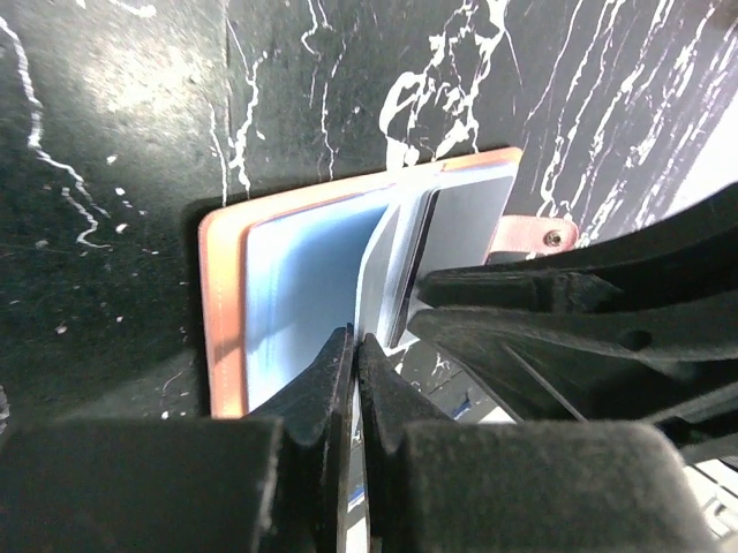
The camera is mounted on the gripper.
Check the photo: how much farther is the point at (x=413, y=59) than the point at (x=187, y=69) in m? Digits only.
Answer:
0.043
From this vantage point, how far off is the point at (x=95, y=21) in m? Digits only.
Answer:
0.081
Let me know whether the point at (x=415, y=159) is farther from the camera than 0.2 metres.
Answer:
No.
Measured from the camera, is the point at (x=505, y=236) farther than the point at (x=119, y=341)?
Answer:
Yes.
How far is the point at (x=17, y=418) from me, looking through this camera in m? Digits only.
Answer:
0.113
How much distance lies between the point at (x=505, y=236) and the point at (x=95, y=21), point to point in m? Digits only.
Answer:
0.203
